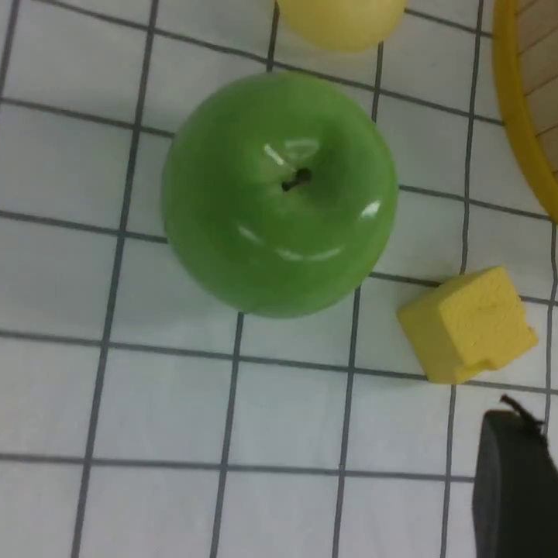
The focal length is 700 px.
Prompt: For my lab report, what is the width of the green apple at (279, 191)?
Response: 7.8 cm

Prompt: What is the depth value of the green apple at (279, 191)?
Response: 21.4 cm

